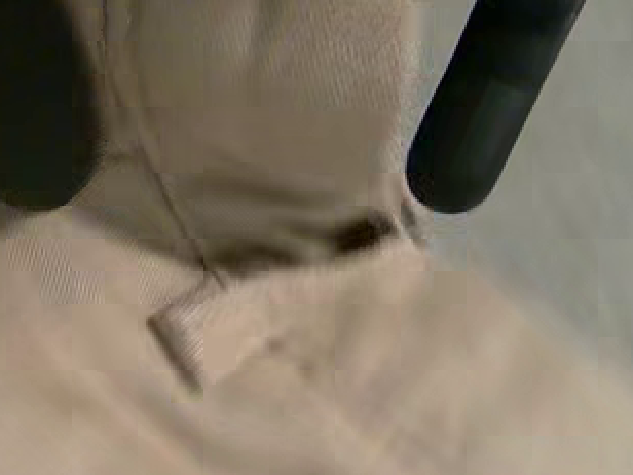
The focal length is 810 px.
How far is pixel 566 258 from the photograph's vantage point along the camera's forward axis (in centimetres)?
70.2

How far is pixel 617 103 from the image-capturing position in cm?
75.2

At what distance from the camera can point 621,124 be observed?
742 mm

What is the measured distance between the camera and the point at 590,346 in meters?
0.666
